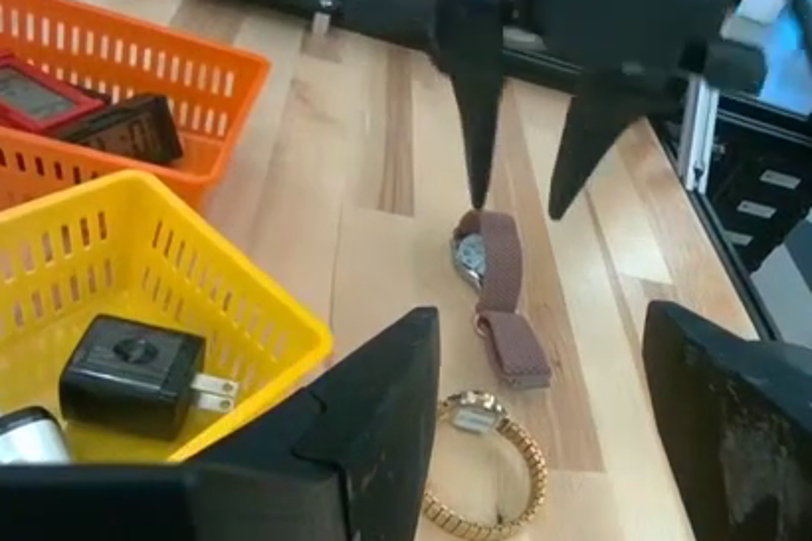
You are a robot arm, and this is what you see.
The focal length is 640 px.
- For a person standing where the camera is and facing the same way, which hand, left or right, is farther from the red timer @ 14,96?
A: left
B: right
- B
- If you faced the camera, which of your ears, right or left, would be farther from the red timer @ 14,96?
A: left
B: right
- A
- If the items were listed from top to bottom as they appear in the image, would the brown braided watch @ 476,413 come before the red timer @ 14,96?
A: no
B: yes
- A
